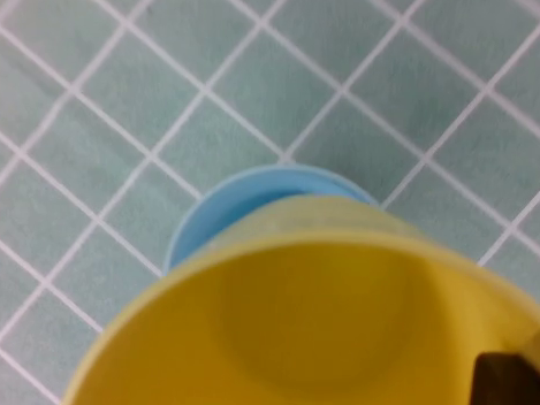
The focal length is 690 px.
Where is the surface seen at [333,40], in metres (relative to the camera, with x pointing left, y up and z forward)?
(-0.029, 0.075, 0.326)

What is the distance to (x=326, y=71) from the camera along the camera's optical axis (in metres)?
0.33

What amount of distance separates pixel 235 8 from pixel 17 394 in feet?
0.71

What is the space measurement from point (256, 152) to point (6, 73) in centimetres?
12.7

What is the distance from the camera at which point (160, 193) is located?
33.0 centimetres

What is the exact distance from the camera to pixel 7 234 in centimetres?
33.4

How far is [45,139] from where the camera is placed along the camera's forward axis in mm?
333

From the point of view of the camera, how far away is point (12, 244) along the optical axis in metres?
0.33

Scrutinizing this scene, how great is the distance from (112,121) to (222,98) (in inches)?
2.13

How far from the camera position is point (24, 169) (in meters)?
0.33

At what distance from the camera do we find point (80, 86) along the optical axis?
1.089 ft

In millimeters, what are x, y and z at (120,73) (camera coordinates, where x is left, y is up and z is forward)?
(71, 62, 331)

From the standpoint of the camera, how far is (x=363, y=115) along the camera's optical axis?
12.82 inches

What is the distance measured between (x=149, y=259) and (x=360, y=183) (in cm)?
10.7

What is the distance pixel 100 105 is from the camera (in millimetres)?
332

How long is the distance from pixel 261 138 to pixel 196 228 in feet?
0.29

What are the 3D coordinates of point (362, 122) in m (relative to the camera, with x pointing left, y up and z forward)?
(-0.043, 0.037, 0.326)

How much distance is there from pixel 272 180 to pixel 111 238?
4.60 inches
